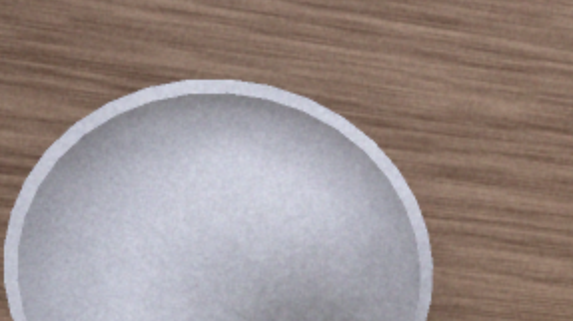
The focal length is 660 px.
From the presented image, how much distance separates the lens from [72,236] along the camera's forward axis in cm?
16.8

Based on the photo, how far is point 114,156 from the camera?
0.161m

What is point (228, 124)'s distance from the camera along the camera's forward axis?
161mm

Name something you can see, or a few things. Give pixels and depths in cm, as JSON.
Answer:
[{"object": "bowl", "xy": [218, 268], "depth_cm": 17.8}]

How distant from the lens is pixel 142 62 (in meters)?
0.166

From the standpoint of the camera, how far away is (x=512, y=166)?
0.566 ft
